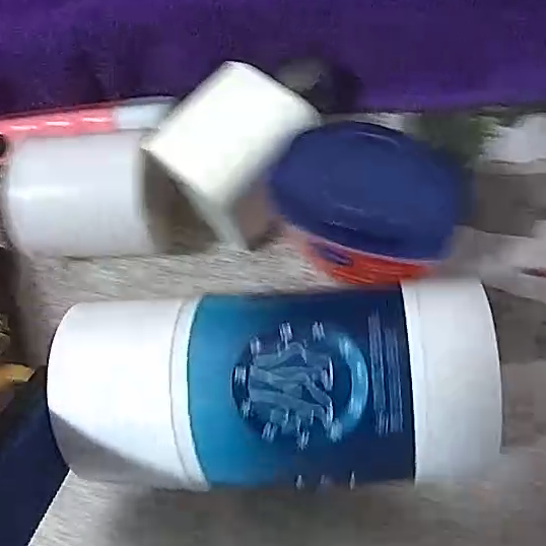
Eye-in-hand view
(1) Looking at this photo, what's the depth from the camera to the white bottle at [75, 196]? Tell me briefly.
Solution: Roughly 121 millimeters from the viewpoint.
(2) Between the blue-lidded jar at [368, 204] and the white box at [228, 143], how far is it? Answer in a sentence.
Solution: It comes to 33 millimeters.
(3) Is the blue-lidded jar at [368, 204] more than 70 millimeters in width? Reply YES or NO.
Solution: NO
